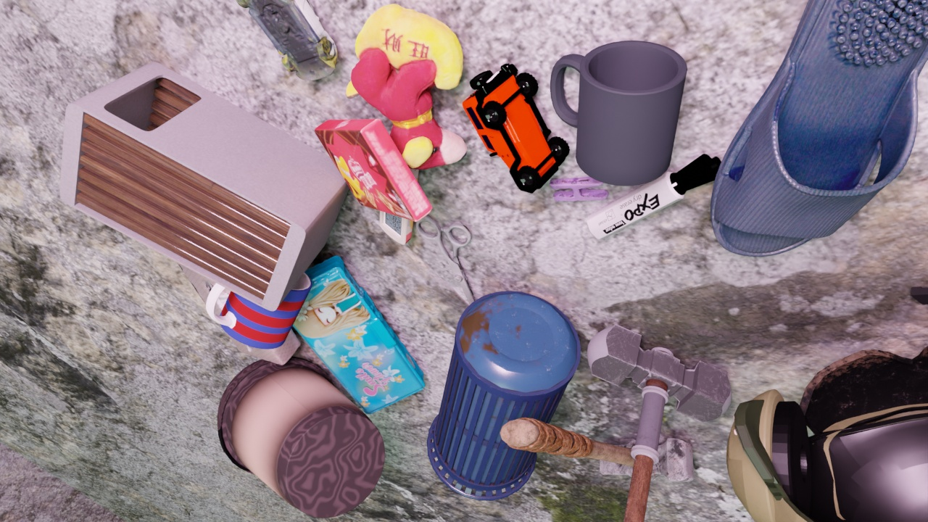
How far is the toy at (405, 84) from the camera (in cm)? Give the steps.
Opposite edges: (411, 9), (411, 168)
Real size ≈ 13.0 cm
Size in the image = 168 − 9 = 159 px
Focal length ≈ 670 px
Depth = focal length × real size / size in the image = 670 × 13.0 / 159 = 54.8 cm
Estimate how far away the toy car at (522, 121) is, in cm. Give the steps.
Opposite edges: (479, 73), (542, 186)
Real size ≈ 10.4 cm
Size in the image = √((542 − 479)² + (186 − 73)²) = 129 px
Depth = focal length × real size / size in the image = 670 × 10.4 / 129 = 54.0 cm
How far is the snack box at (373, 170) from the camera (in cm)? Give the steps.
Opposite edges: (351, 119), (415, 222)
Real size ≈ 10.7 cm
Size in the image = √((415 − 351)² + (222 − 119)²) = 121 px
Depth = focal length × real size / size in the image = 670 × 10.7 / 121 = 59.2 cm
